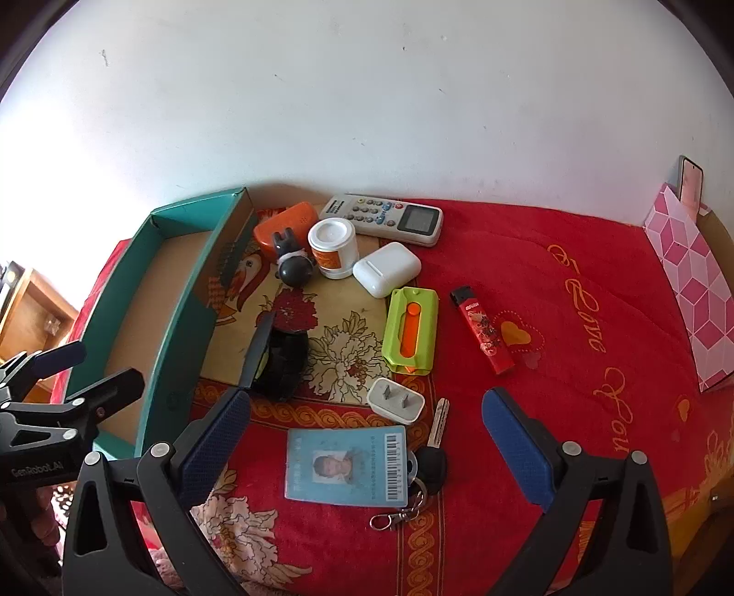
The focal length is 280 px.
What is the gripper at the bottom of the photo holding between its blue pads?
It isn't gripping anything; its jaws are spread apart.

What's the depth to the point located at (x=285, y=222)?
0.271 m

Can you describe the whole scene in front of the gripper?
A table covered with a red patterned cloth stands against a plain white wall, with small everyday items spread over it, including a remote control, a white case, a lighter, a card and a key. A teal box is on the left and a pink geometric-patterned box or bag is on the right. Dark gripper arms with blue pads reach in from the bottom and left.

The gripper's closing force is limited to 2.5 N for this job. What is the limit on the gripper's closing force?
2.5 N

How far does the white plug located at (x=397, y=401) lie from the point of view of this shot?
0.176 m

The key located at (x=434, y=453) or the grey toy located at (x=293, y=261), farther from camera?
the grey toy

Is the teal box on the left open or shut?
Open

